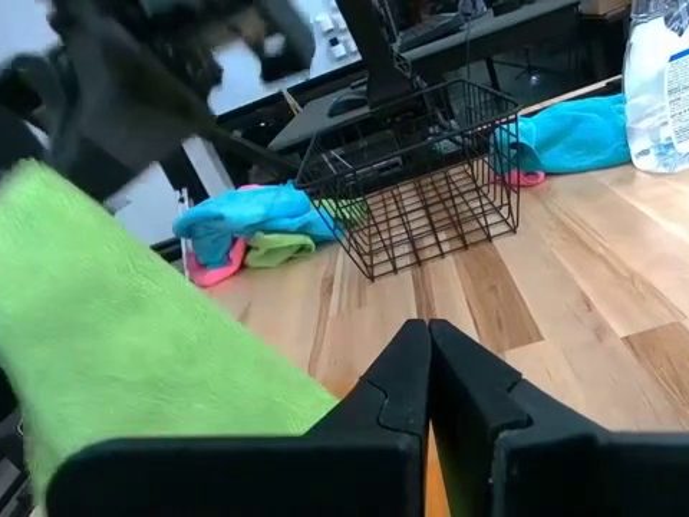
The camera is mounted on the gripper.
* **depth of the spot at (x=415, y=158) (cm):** 72.3
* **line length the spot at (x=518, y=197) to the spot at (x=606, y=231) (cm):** 13.4
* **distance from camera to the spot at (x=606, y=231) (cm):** 40.3
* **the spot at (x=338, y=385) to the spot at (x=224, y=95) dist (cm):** 376.5
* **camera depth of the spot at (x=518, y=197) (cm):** 52.4
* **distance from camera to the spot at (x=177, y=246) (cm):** 85.7
